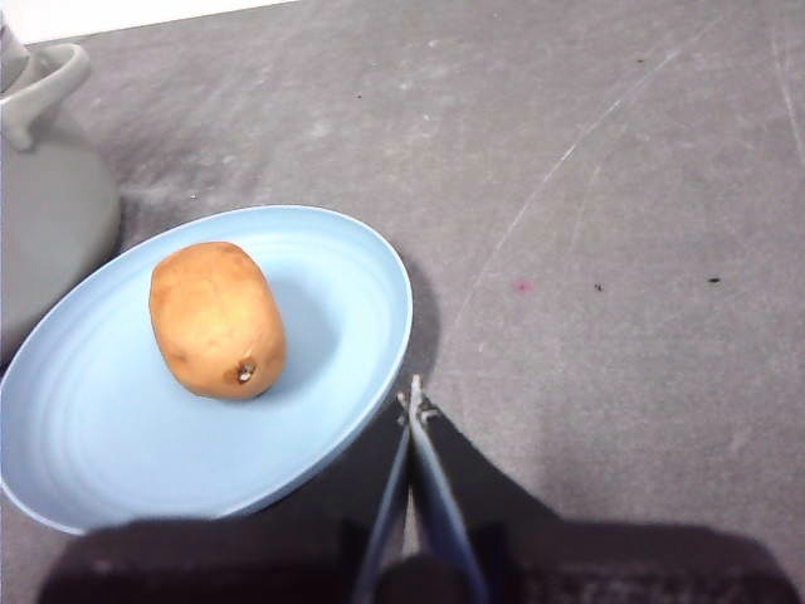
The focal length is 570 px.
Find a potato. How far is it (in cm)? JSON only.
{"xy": [216, 321], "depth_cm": 23.2}
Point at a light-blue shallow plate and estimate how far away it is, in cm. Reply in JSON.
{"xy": [107, 443], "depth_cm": 26.3}
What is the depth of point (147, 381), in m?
0.29
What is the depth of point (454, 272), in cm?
31.3
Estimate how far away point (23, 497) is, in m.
0.23
